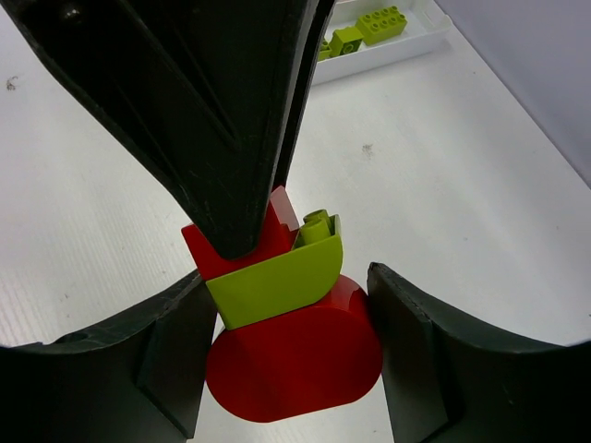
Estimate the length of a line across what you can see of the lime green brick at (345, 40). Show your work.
True size ≈ 3.9 cm
Edge pixels: (330, 44), (363, 36)
Apparent size = √((363 - 330)² + (44 - 36)²) = 34 px
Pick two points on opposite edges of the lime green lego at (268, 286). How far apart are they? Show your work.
True size ≈ 4.6 cm
Edge pixels: (221, 315), (341, 244)
Apparent size = √((341 - 221)² + (315 - 244)²) = 139 px
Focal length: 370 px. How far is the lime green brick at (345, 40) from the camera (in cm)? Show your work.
Distance = focal length · true size / apparent size = 370 · 3.9 / 34 = 42.4 cm
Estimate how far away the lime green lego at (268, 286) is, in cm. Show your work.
Distance = focal length · true size / apparent size = 370 · 4.6 / 139 = 12.2 cm
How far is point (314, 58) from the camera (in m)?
0.124
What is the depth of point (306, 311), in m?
0.118
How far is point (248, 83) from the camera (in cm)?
8.4
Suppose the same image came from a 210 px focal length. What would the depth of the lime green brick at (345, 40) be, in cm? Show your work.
Distance = focal length · true size / apparent size = 210 · 3.9 / 34 = 24.1 cm
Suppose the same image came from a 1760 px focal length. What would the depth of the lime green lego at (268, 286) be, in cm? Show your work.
Distance = focal length · true size / apparent size = 1760 · 4.6 / 139 = 58.2 cm
